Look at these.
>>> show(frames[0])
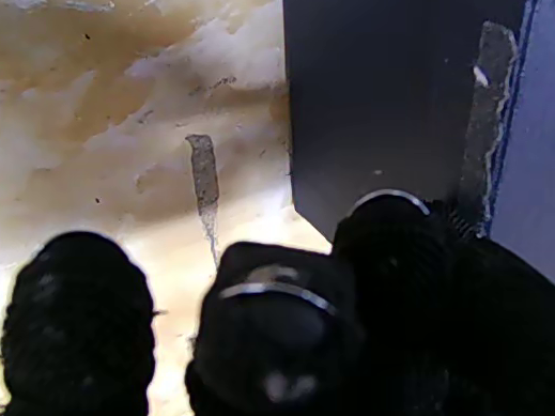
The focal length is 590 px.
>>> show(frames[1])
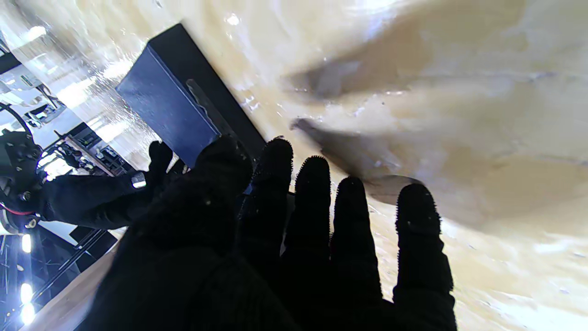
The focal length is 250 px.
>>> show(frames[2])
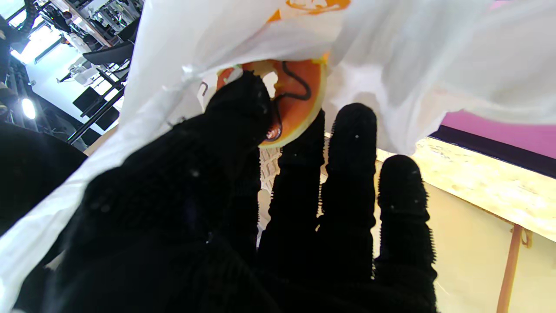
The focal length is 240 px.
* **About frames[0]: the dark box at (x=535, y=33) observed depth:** 11.3 cm
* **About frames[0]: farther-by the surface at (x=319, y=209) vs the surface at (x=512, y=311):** 14.0 cm
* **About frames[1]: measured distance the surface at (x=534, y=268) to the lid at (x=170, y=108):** 23.6 cm
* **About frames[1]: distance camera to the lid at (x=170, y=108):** 18.0 cm
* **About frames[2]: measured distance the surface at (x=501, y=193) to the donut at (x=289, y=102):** 37.6 cm
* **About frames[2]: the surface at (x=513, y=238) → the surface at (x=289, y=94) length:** 48.3 cm
